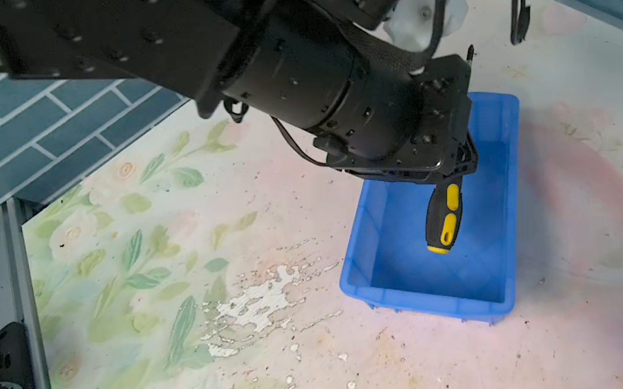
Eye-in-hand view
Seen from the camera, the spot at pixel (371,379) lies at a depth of 334 mm.
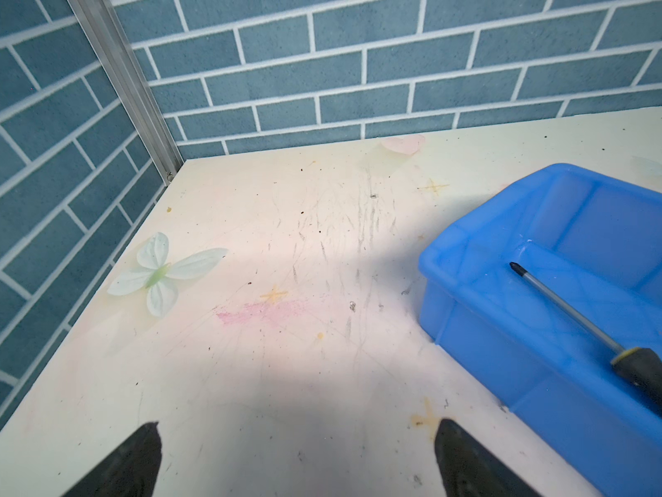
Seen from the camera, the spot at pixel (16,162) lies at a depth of 235 mm.
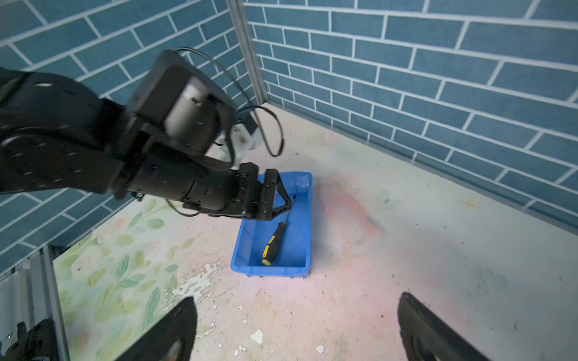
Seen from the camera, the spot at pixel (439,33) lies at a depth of 331 mm.
